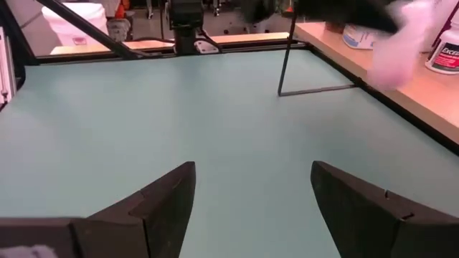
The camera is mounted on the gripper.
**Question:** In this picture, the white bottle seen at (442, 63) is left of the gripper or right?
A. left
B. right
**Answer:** B

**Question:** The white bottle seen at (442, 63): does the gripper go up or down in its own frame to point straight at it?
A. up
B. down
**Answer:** A

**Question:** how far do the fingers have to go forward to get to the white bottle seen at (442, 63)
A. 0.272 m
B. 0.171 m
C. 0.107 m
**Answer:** B

